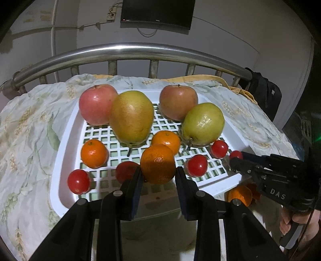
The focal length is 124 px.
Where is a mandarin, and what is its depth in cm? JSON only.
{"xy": [157, 164], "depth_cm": 10.0}
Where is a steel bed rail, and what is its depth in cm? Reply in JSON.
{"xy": [140, 49], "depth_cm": 30.5}
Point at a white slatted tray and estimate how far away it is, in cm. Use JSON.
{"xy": [63, 140], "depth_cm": 14.2}
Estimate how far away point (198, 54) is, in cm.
35.7
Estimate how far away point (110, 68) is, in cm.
33.6
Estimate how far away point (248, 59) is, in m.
1.323
